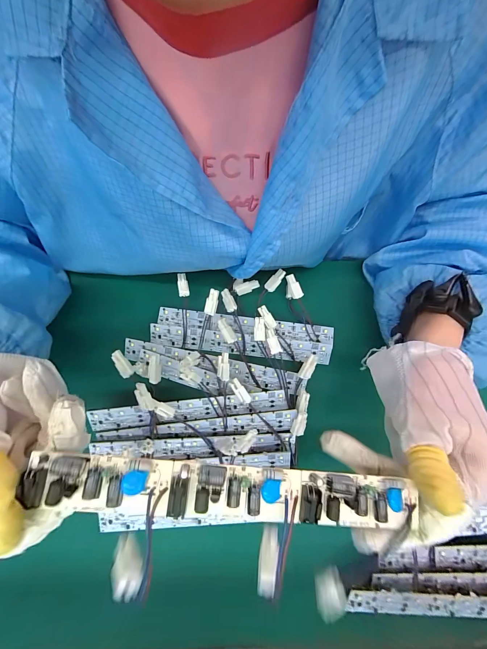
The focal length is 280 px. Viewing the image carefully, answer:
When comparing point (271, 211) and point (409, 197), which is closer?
point (271, 211)

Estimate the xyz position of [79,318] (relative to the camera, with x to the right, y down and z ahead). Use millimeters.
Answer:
(-179, -7, 304)

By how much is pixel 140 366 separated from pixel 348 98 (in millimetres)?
251

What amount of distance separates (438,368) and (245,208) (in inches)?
6.91

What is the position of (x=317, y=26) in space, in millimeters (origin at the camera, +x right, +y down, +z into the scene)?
(34, -139, 130)

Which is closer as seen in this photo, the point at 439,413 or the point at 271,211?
the point at 439,413

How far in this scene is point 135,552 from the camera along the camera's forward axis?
0.483ft

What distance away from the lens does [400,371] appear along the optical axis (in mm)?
190

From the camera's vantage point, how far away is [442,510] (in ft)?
0.426

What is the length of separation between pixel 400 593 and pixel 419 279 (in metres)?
0.262

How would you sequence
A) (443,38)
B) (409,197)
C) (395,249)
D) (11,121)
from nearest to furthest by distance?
(443,38) < (11,121) < (409,197) < (395,249)

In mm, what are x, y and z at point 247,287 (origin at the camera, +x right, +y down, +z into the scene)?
(4, -41, 306)

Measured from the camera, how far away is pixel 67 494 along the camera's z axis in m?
0.122

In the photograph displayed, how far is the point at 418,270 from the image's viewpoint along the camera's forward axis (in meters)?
0.251

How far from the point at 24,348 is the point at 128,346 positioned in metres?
0.101

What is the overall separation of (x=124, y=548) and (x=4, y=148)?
264mm

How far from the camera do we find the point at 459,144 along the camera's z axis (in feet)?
0.664

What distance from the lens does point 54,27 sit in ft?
0.431

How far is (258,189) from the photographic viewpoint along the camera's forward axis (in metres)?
0.207

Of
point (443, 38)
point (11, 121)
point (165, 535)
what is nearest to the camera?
point (443, 38)

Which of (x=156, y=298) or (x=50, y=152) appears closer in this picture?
(x=50, y=152)

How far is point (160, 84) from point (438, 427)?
9.72 inches

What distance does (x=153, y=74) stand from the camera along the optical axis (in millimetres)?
154
